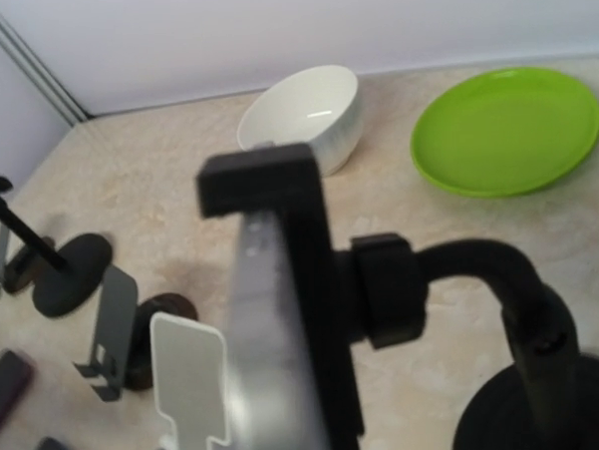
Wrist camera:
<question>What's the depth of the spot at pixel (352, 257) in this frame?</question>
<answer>about 11.1 centimetres</answer>
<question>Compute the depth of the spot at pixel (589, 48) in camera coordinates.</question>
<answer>about 42.7 centimetres</answer>
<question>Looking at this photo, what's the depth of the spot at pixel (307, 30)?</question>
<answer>about 56.9 centimetres</answer>
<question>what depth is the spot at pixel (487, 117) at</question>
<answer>about 40.8 centimetres</answer>
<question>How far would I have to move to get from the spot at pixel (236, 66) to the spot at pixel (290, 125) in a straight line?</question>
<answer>about 22.8 centimetres</answer>
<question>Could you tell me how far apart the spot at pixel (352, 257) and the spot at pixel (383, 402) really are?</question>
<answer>about 21.6 centimetres</answer>
